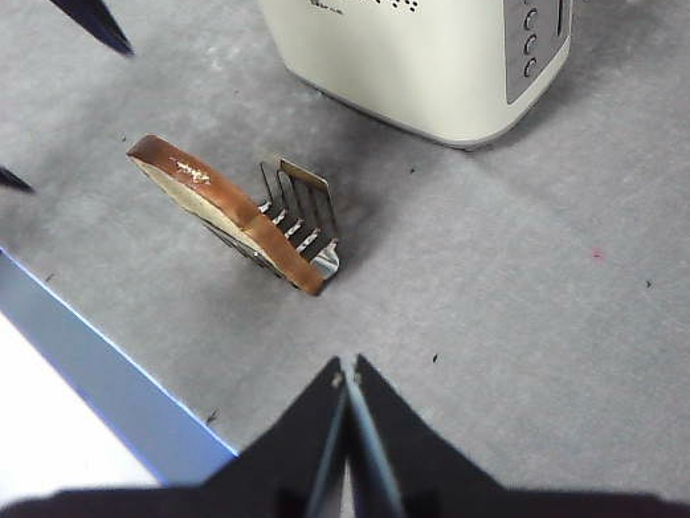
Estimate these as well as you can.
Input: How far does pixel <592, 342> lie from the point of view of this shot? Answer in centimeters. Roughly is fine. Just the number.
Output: 38
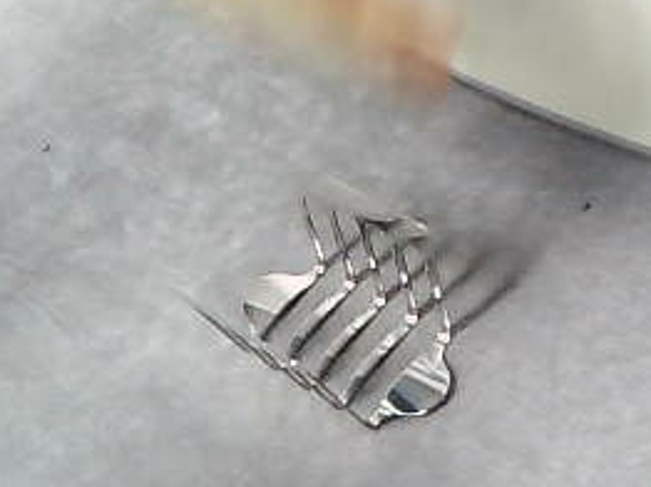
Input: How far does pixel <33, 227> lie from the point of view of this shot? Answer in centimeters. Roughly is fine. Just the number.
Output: 60
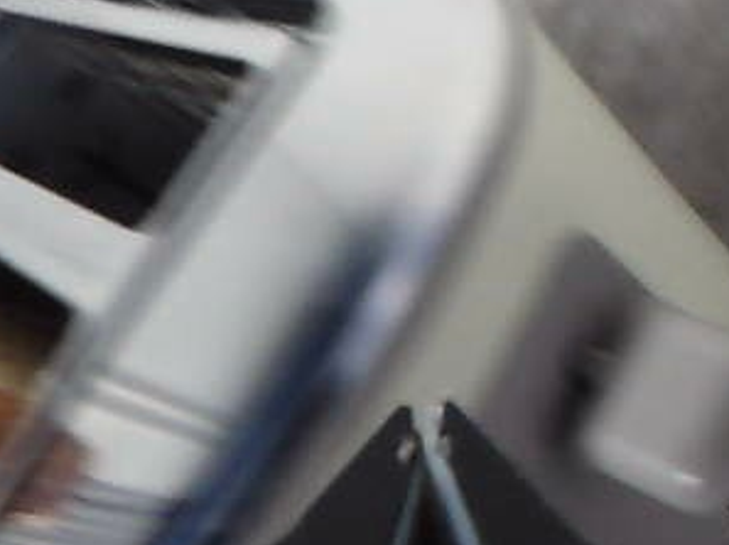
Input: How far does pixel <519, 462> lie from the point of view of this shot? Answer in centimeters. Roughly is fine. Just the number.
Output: 17
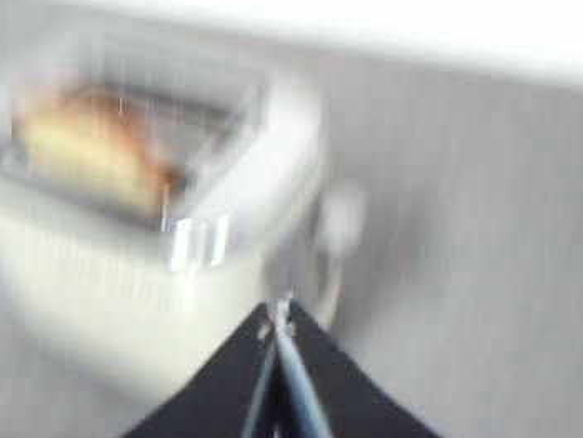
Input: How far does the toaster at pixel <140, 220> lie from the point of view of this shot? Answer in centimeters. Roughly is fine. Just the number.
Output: 44
